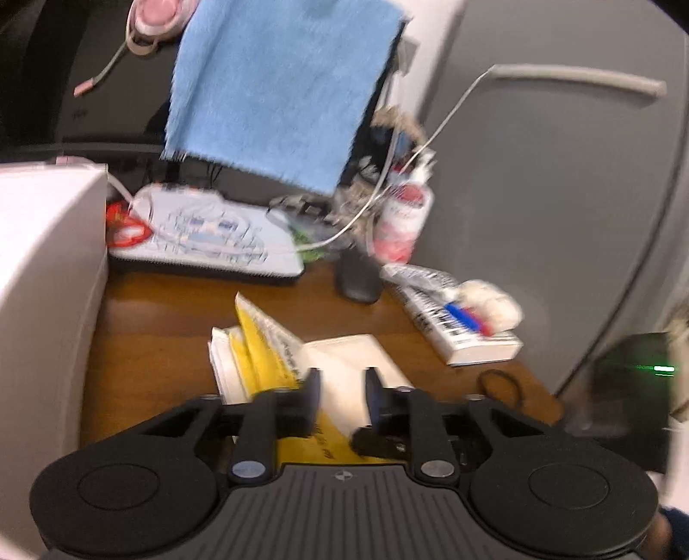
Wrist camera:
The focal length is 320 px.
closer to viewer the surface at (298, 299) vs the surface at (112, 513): The surface at (112, 513)
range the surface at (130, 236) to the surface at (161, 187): 16.7 centimeters
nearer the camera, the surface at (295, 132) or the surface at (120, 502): The surface at (120, 502)
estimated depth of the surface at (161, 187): 40.3 centimeters
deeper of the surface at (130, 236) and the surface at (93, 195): The surface at (130, 236)
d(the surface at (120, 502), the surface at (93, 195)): 21.5 centimeters
